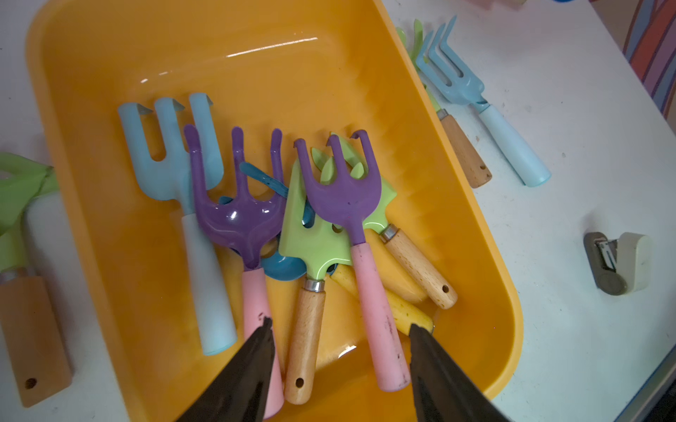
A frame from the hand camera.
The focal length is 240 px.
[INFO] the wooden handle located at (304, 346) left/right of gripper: Left
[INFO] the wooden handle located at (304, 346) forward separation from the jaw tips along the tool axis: 0.060 m
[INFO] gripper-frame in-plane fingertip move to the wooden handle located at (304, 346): 0.028 m to the left, 0.091 m down
